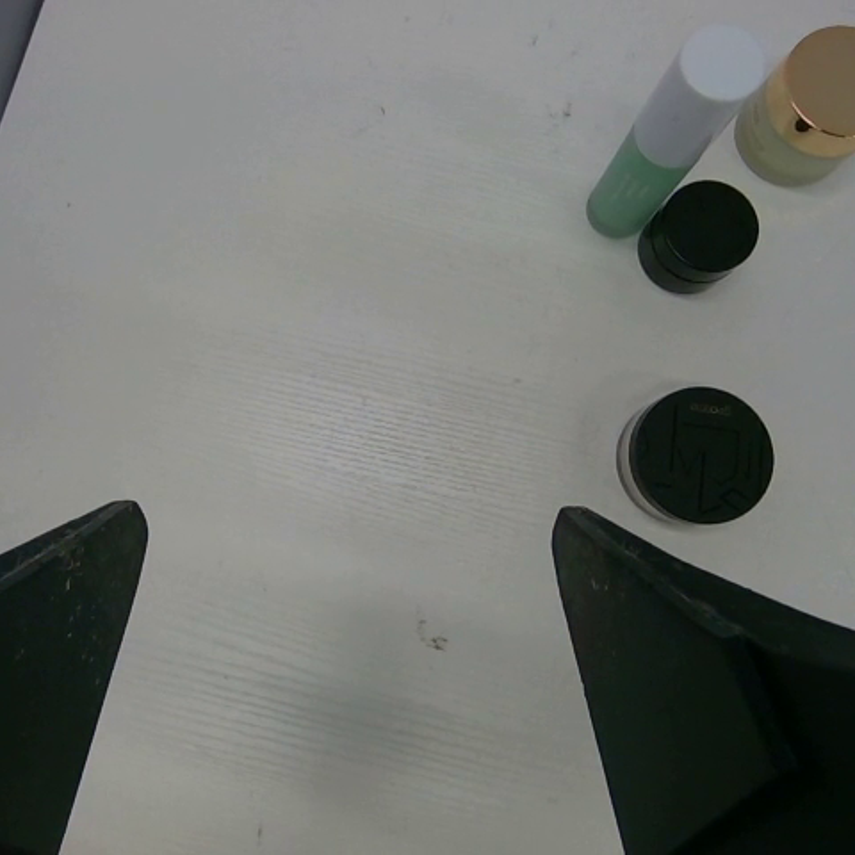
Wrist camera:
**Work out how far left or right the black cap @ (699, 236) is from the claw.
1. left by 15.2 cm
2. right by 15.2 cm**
2. right by 15.2 cm

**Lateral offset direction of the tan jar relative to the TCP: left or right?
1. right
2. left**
1. right

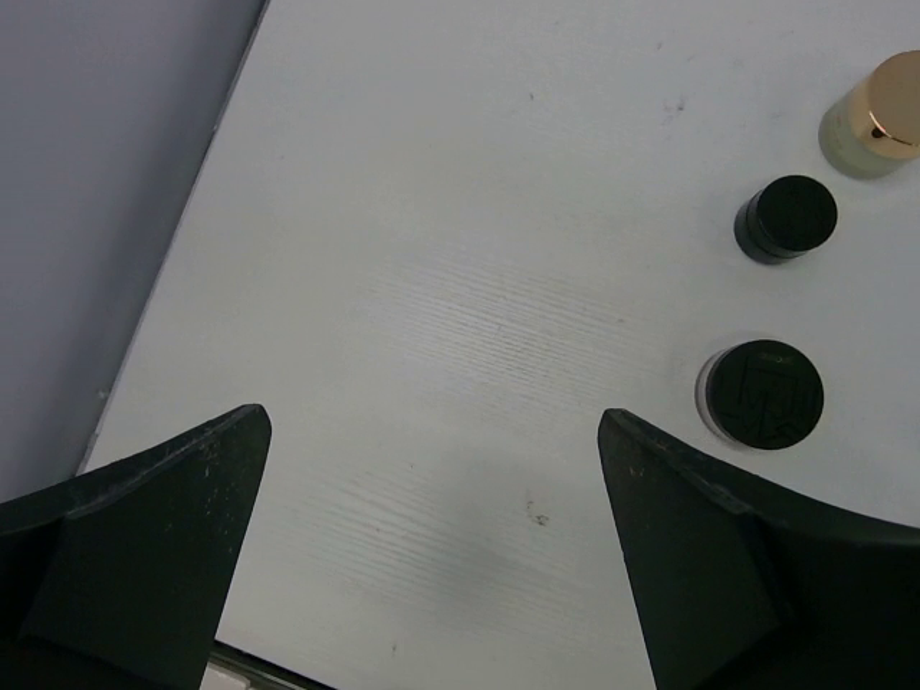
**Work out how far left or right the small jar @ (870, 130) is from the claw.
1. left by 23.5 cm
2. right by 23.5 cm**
2. right by 23.5 cm

